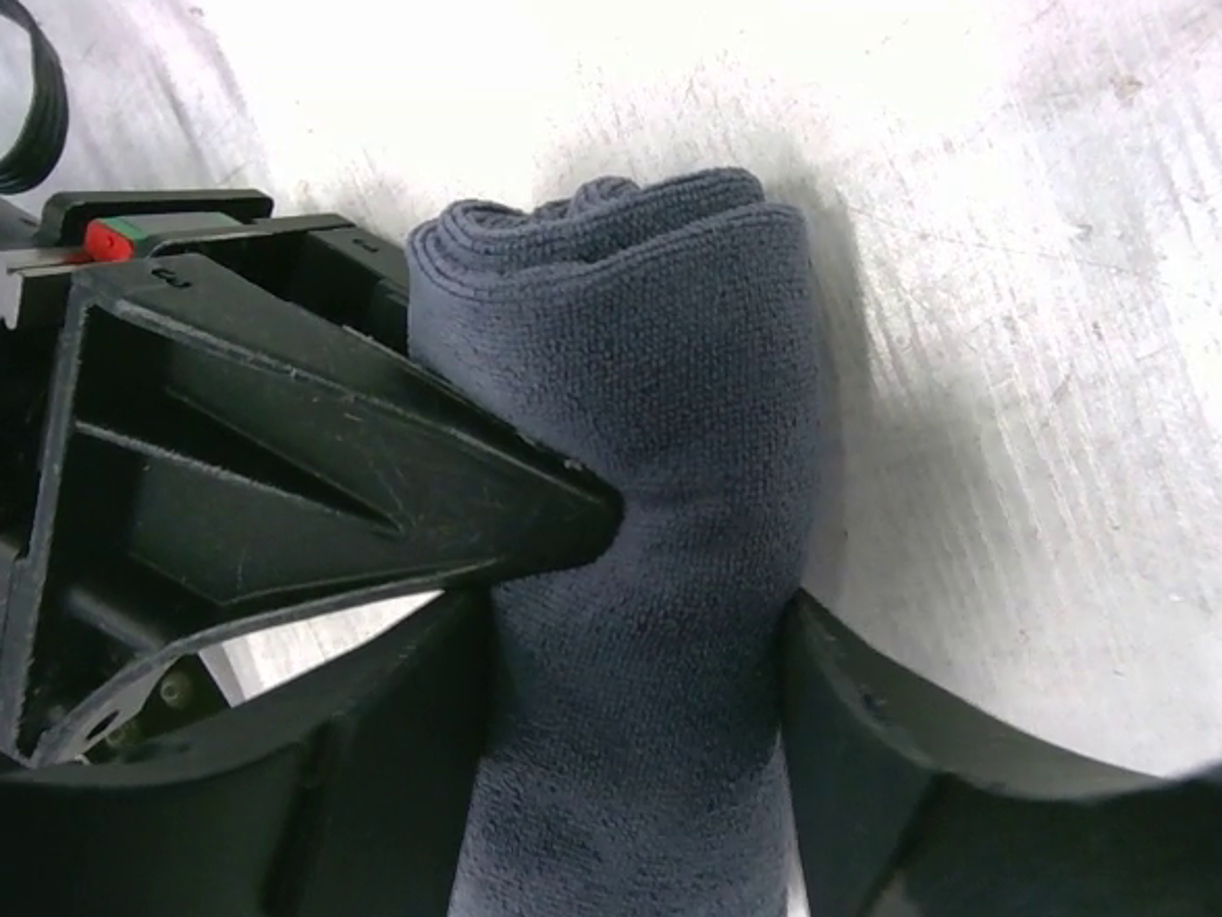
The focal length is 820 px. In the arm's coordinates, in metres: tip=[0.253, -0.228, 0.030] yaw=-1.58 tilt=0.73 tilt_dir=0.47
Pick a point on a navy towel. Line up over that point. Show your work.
Navy towel: at (630, 321)
Where the gripper would land: (633, 602)
Offset right in the image: about 0.010 m
Offset up in the image: about 0.050 m
Image right, in the arm's axes = (cos(yaw), sin(yaw)) = (cos(-1.58), sin(-1.58)) = (-0.009, -1.000)
Image up, in the arm's axes = (-sin(yaw), cos(yaw)) = (1.000, -0.009)
Move = offset right * image right + offset up * image up = 0.010 * (-0.009, -1.000) + 0.050 * (1.000, -0.009) = (0.050, -0.010) m
New position = tip + move = (0.253, -0.228) + (0.050, -0.010) = (0.303, -0.238) m
Distance to move = sqrt(0.050^2 + (-0.010)^2) = 0.051 m
Already lined up (within 0.02 m)? 0.051 >= 0.02, so no
